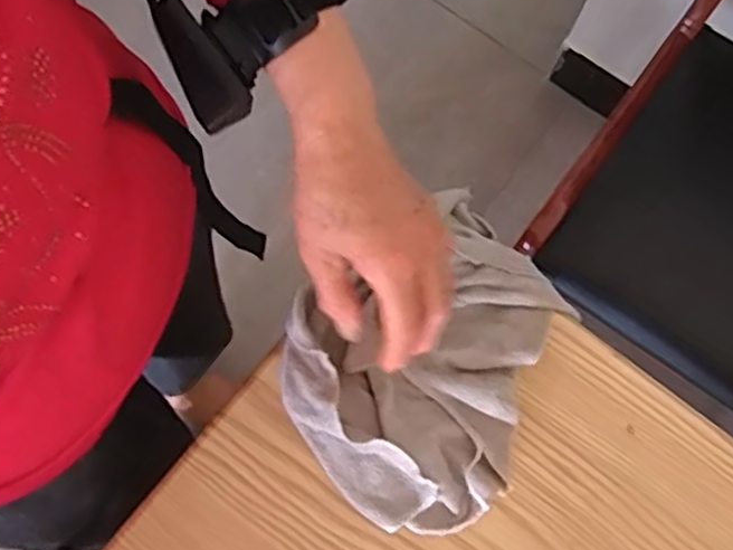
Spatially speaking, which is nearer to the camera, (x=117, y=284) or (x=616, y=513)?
(x=117, y=284)

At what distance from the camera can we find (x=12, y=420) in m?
0.367

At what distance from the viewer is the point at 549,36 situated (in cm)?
136.4

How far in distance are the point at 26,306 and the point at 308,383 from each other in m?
0.196

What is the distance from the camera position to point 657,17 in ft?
3.713

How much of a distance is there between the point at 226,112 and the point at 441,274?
14.7cm

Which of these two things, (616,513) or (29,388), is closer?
(29,388)

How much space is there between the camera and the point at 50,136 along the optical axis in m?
0.265

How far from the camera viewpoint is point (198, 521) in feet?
1.565

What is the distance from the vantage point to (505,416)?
485 mm

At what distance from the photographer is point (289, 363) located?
18.95 inches

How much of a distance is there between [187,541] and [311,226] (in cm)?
22.9

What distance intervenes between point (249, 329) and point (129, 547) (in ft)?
2.349

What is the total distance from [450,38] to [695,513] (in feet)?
3.488

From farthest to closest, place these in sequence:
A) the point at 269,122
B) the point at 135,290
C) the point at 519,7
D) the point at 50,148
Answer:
the point at 519,7, the point at 269,122, the point at 135,290, the point at 50,148

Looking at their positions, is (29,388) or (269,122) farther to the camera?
(269,122)

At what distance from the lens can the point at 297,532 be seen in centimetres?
47.6

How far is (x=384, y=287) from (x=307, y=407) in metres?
0.110

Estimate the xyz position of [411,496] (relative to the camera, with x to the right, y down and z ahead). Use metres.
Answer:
(0.029, 0.144, 0.476)

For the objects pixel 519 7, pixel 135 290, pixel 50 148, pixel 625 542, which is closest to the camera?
pixel 50 148

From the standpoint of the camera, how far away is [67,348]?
373mm

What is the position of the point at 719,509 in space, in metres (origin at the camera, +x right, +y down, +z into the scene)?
(0.234, 0.155, 0.487)

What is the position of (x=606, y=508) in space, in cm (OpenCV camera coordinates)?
(15.9, 15.4, 48.6)
